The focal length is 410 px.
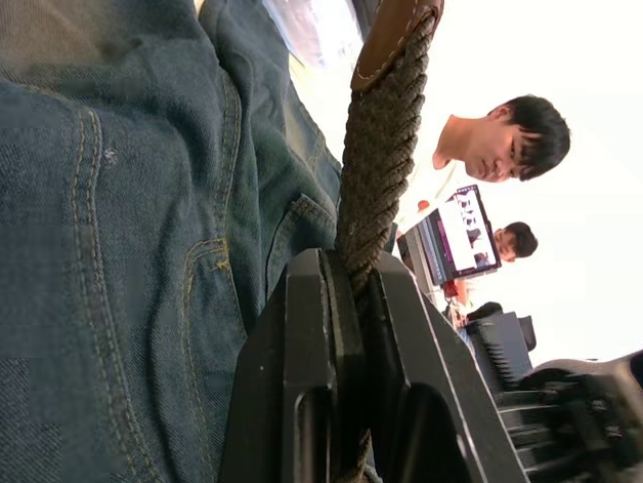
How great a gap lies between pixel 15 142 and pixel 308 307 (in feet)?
0.389

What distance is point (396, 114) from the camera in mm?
71

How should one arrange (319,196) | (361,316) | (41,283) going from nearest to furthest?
(361,316)
(41,283)
(319,196)

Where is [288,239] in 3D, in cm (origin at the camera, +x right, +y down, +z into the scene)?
(-2.4, -0.2, 27.7)

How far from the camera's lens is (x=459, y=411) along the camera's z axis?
0.055 meters

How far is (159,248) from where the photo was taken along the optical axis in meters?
0.170

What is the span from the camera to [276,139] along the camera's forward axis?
282mm

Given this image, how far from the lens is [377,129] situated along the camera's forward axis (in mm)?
76

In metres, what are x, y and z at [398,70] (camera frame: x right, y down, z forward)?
(0.014, -0.031, 0.072)

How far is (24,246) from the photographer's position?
12.4cm

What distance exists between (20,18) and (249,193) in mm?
124

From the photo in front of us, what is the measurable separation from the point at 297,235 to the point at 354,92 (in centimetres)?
20.3

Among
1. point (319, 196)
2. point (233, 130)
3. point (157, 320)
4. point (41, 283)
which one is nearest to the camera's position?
point (41, 283)

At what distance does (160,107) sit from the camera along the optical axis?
0.621 ft

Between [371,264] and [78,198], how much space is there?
4.57 inches

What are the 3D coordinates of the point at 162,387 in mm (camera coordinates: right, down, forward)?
(-61, 55, 151)

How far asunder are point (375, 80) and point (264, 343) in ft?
0.173

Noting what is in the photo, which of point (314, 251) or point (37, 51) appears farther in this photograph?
point (37, 51)

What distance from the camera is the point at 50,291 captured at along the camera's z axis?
0.419 feet

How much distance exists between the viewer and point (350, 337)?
64mm

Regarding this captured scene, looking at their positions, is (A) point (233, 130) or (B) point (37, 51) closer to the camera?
(B) point (37, 51)

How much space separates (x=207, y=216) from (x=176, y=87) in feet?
0.214

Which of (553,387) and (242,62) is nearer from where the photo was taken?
(553,387)
